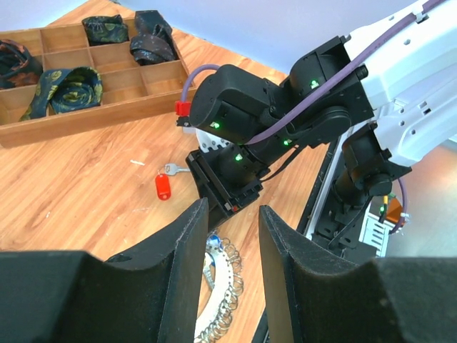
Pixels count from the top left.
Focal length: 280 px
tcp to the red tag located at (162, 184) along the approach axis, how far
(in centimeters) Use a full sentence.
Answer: The gripper's remaining advance to be level with the red tag located at (162, 184) is 20 centimeters.
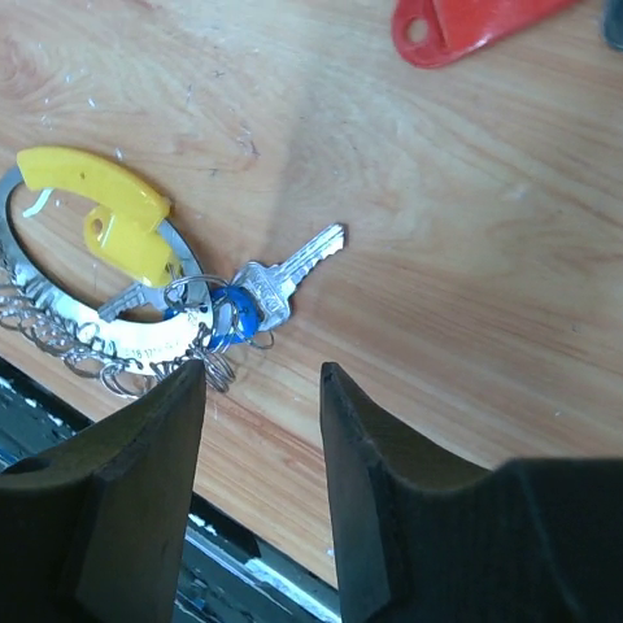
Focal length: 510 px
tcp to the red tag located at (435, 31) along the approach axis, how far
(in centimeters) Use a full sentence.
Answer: The gripper's remaining advance to be level with the red tag located at (435, 31) is 5 centimeters.
